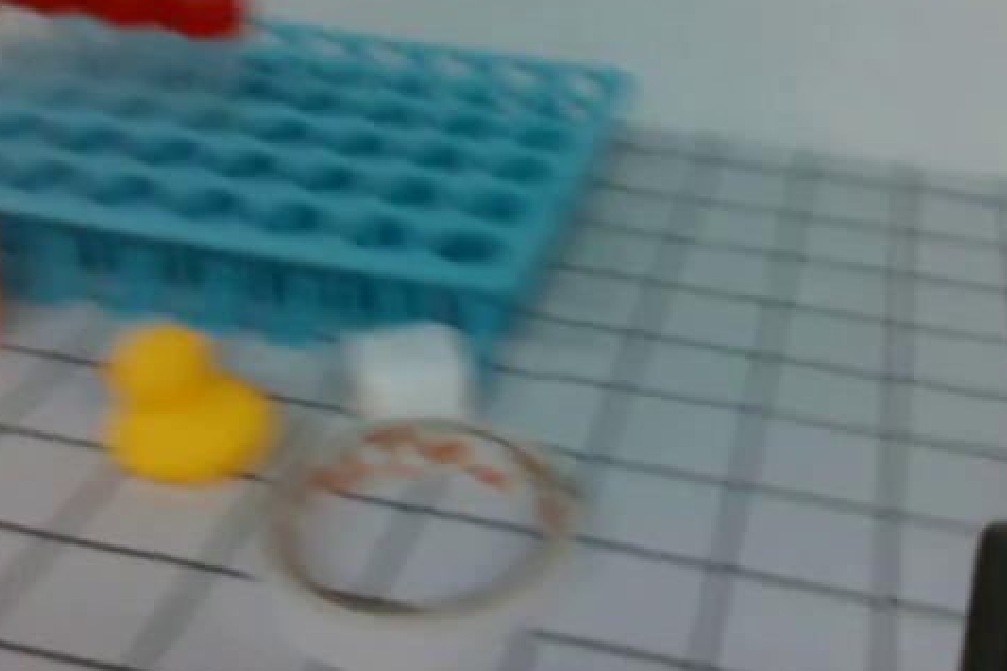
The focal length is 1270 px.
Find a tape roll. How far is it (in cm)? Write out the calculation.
Location: (374, 636)
Edges: (266, 531), (560, 564)
Apparent span = √((560 − 266)² + (564 − 531)²) = 296 px
Real span ≈ 8.0 cm
Depth = focal length × real span / apparent span = 1270 × 8.0 / 296 = 34.3 cm
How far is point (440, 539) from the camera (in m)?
0.371
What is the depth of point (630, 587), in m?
0.361
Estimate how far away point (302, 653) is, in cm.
33.0
